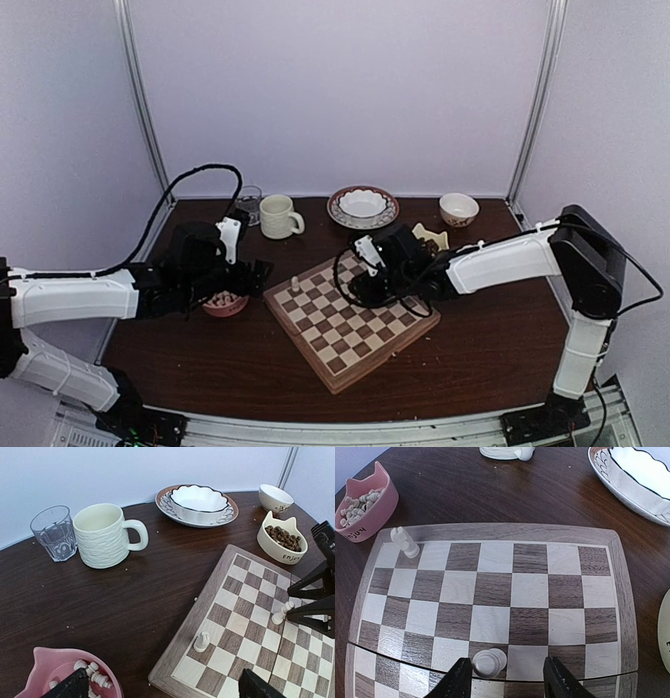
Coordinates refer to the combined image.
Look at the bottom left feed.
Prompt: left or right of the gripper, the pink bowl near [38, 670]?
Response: Left

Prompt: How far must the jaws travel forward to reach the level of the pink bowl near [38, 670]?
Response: 6 centimetres

